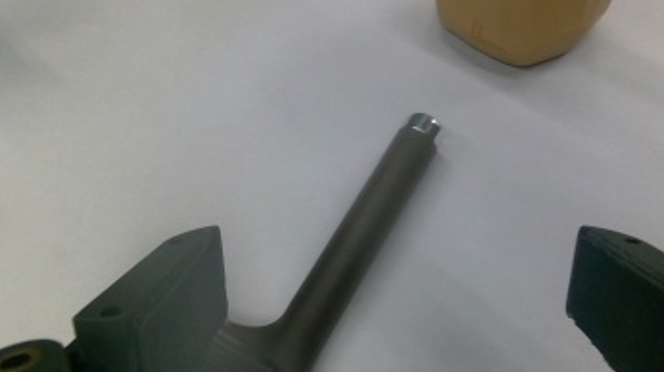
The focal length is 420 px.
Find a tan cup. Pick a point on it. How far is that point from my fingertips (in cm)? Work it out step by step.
Where the fingertips would meet: at (392, 249), depth ≈ 11.2 cm
Tan cup: at (524, 20), depth ≈ 18.0 cm
Ahead = object depth − fingertip depth = 18.0 − 11.2 = 6.8 cm
Right of the fingertips ≈ 6.3 cm
Down from the fingertips ≈ -9.5 cm
Total distance = √(ahead² + right² + down²) = √(6.8² + 6.3² + (-9.5)²) = 13.3 cm
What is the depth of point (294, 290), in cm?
16.5
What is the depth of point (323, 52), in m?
0.23
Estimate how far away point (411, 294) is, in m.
0.16
